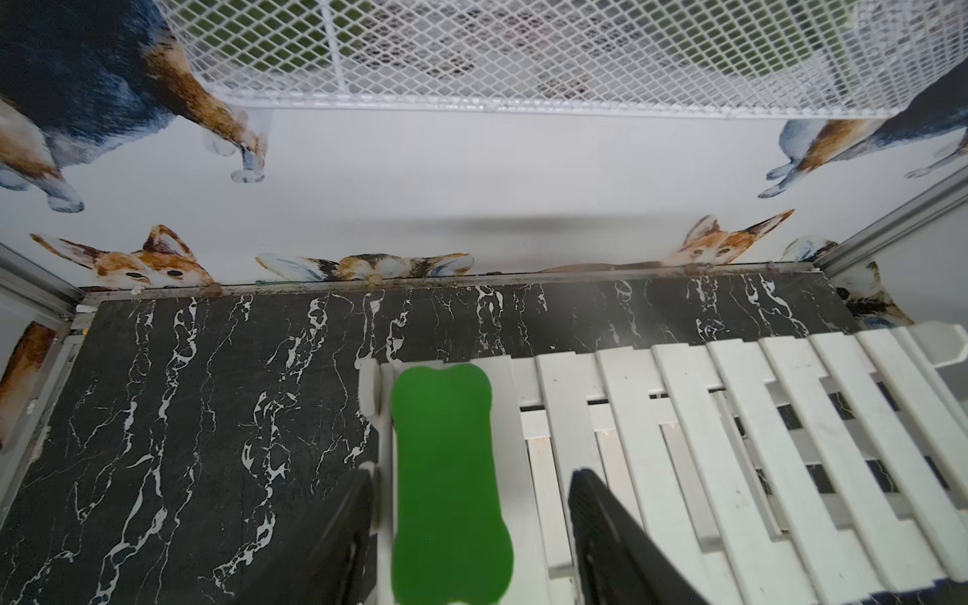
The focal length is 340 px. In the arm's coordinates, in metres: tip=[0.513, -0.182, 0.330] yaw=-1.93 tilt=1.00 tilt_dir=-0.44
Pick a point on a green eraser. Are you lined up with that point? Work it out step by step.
Green eraser: pixel (451, 549)
Spot straight below the gripper: (466, 490)
Error right in the picture ≈ -0.005 m
Error up in the picture ≈ -0.016 m
Picture right, in the arm's axes = (cos(yaw), sin(yaw)) = (cos(-1.93), sin(-1.93)) = (-0.352, -0.936)
Picture up, in the arm's axes = (-sin(yaw), cos(yaw)) = (0.936, -0.352)
Move = error right · picture right + error up · picture up = -0.005 · (-0.352, -0.936) + (-0.016) · (0.936, -0.352) = (-0.013, 0.010) m
New position = tip + move = (0.513, -0.182) + (-0.013, 0.010) = (0.500, -0.172) m
Length of the move = √((-0.013)² + 0.010²) = 0.016 m
Lined up (within 0.02 m)? 0.016 < 0.02, so yes
